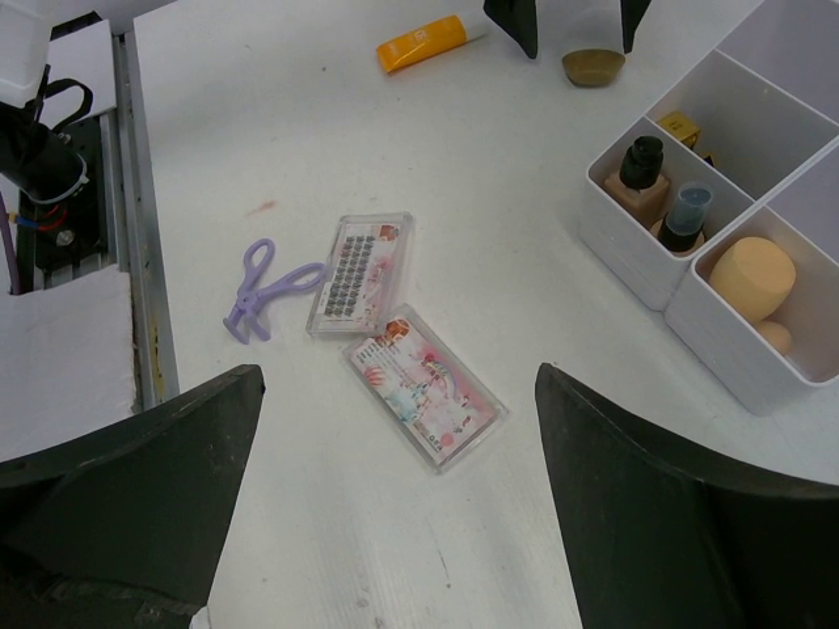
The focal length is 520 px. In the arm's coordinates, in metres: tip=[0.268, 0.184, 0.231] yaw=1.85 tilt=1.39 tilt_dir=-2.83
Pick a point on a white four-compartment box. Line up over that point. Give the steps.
White four-compartment box: at (623, 250)
Where the gripper would land: (459, 503)
Gap right in the image: about 0.121 m
Gap up in the image: about 0.157 m
Image right, in the arm's axes = (cos(yaw), sin(yaw)) = (cos(1.85), sin(1.85)) = (-0.276, 0.961)
Image up, in the arm's axes = (-sin(yaw), cos(yaw)) = (-0.961, -0.276)
Move = gap right * image right + gap up * image up = 0.121 * (-0.276, 0.961) + 0.157 * (-0.961, -0.276) = (-0.184, 0.073) m
New position = tip + move = (0.268, 0.184) + (-0.184, 0.073) = (0.084, 0.257) m
Length of the move = sqrt((-0.184)^2 + 0.073^2) = 0.198 m
Lined up before the move (within 0.02 m)? 0.198 >= 0.02, so no
